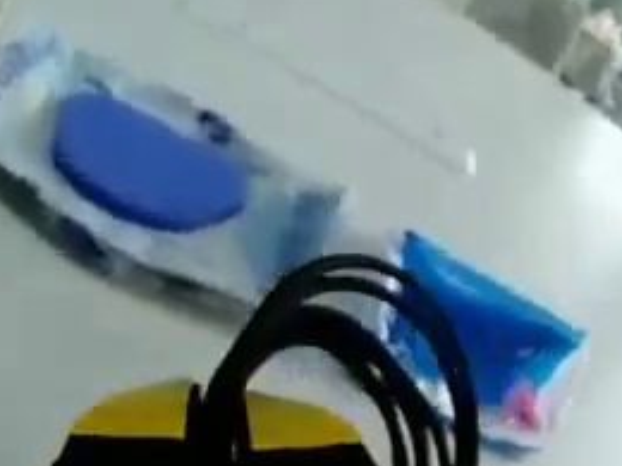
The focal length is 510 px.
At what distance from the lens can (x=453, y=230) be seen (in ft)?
1.152

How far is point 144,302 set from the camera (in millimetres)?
204

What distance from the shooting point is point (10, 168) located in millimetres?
194

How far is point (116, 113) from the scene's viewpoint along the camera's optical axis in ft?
0.830

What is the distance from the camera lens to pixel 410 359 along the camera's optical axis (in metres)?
0.237

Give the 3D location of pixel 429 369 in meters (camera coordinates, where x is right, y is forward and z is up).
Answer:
(0.059, 0.239, -0.067)

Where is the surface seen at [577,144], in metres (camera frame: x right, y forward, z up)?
(0.395, 0.664, 0.114)

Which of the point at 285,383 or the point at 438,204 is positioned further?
the point at 438,204

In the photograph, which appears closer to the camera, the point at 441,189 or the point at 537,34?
the point at 441,189

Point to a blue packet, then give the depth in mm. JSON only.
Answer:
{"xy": [484, 333], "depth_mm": 253}

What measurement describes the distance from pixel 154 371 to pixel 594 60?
9.885 ft

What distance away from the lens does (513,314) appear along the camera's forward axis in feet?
0.821

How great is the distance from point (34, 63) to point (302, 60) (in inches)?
9.50

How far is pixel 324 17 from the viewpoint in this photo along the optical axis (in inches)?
20.52

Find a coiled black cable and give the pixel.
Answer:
(364,342)

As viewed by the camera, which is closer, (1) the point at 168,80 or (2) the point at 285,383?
(2) the point at 285,383

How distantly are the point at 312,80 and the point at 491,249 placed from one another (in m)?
0.197

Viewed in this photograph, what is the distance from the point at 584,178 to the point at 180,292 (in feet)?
1.818

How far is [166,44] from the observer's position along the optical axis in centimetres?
34.5
